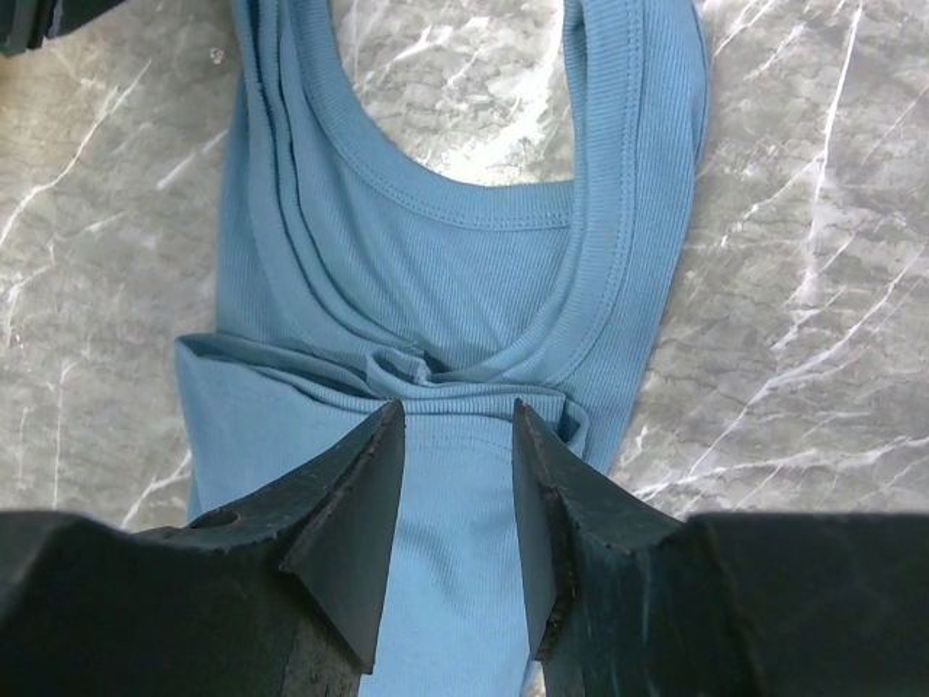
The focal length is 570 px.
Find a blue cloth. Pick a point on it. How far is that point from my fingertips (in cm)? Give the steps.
Where the fingertips would meet: at (455, 416), depth ≈ 14.9 cm
Blue cloth: at (379, 279), depth ≈ 24.5 cm
Ahead = object depth − fingertip depth = 24.5 − 14.9 = 9.6 cm
Right of the fingertips ≈ -3.6 cm
Down from the fingertips ≈ -4.7 cm
Total distance = √(ahead² + right² + down²) = √(9.6² + (-3.6)² + (-4.7)²) = 11.3 cm
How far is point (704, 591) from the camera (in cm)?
3.3
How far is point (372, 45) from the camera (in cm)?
24.1
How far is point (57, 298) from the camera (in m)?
0.286
